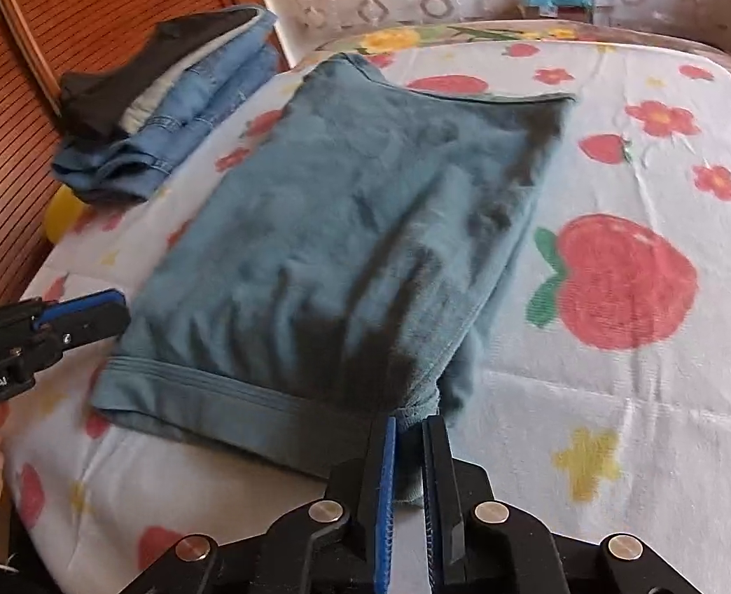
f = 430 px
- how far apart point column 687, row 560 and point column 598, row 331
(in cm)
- 10.0 cm or so.
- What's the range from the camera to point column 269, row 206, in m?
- 0.260 m.
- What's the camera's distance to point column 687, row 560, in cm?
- Depth: 9.8 cm.
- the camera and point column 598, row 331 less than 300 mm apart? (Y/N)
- Y
